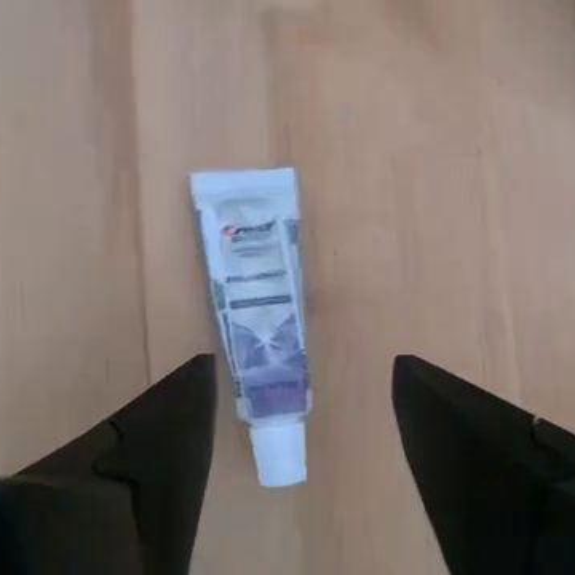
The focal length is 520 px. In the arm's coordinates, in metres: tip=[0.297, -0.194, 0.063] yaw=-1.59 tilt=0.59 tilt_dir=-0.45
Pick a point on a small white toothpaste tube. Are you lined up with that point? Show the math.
Small white toothpaste tube: pixel (245, 198)
Where the gripper would land: (252, 384)
Error right in the picture: about -0.001 m
Error up in the picture: about 0.061 m
Picture right, in the arm's axes = (cos(yaw), sin(yaw)) = (cos(-1.59), sin(-1.59)) = (-0.019, -1.000)
Picture up, in the arm's axes = (-sin(yaw), cos(yaw)) = (1.000, -0.019)
Move = error right * picture right + error up * picture up = -0.001 * (-0.019, -1.000) + 0.061 * (1.000, -0.019) = (0.061, 0.000) m
Target = tip + move = (0.297, -0.194) + (0.061, 0.000) = (0.358, -0.194) m
Distance to move = sqrt(0.061^2 + 0.000^2) = 0.061 m
Lined up (within 0.02 m)? 0.061 >= 0.02, so no
